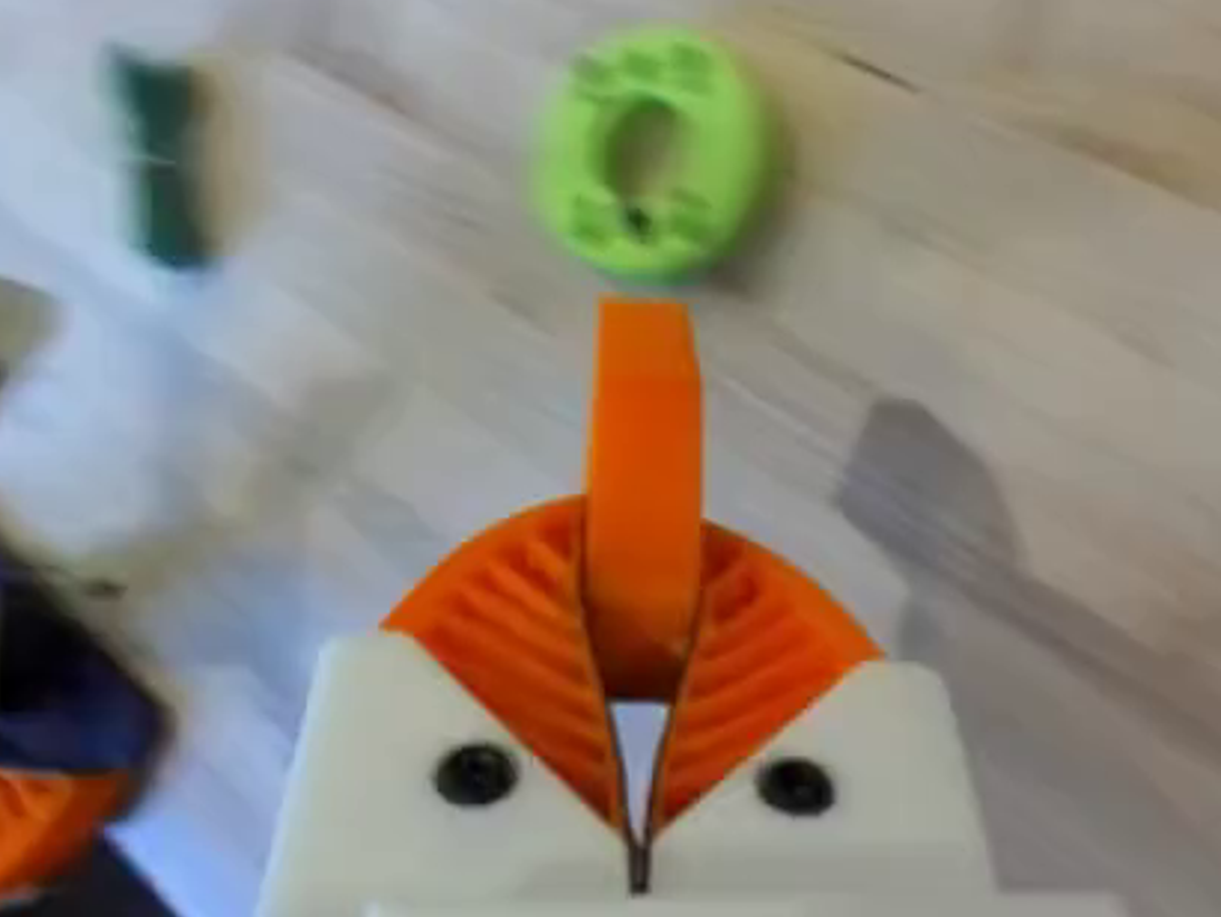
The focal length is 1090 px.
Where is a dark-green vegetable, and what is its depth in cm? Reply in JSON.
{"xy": [162, 153], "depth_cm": 49.8}
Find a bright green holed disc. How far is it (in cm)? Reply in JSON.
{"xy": [659, 150], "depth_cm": 40.0}
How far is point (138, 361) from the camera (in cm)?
52.2
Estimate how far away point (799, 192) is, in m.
0.379
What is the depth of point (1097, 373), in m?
0.332
